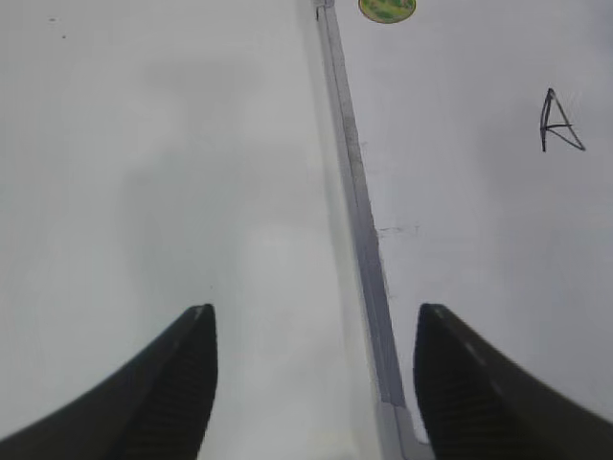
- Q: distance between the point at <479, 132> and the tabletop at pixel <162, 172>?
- 10.6 inches
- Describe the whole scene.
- A mostly bare, pale white surface is seen from above, divided by a long grey strip. A greenish rounded item is partly visible at the top edge, and a thin black mark is on the right. Two dark, blurry gripper fingers reach in from the bottom.
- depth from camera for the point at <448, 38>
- 17.3 inches
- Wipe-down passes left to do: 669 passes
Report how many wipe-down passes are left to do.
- There are 669 passes left to do.
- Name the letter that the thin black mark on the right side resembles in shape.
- A capital letter A
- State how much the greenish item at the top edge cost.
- Can't tell from the photo
